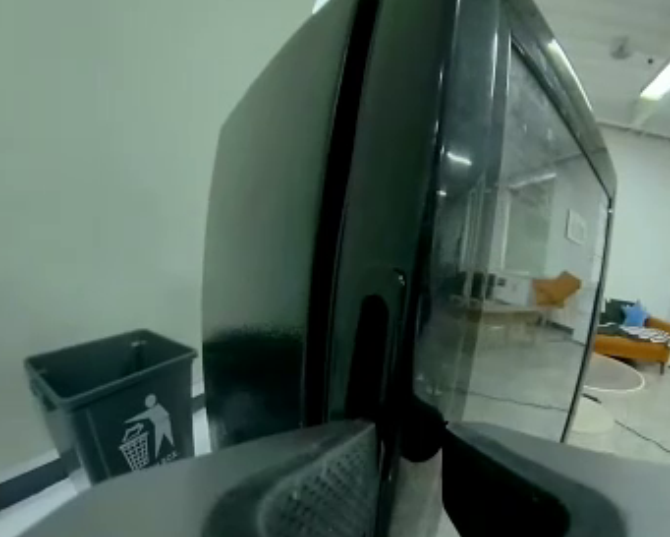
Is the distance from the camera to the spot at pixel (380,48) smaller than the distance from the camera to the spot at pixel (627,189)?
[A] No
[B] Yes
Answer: B
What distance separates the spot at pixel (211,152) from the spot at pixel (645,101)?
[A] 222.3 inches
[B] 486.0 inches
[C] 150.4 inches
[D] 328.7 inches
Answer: C
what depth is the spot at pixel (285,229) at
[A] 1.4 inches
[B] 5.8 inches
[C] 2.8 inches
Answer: B
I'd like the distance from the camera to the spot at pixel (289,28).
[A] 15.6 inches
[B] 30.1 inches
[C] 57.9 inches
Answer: B
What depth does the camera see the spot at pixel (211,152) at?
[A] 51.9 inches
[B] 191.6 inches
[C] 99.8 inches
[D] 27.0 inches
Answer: D
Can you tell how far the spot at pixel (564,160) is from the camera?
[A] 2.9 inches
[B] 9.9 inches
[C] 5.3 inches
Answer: C
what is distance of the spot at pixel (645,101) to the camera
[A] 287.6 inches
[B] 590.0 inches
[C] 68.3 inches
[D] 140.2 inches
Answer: C
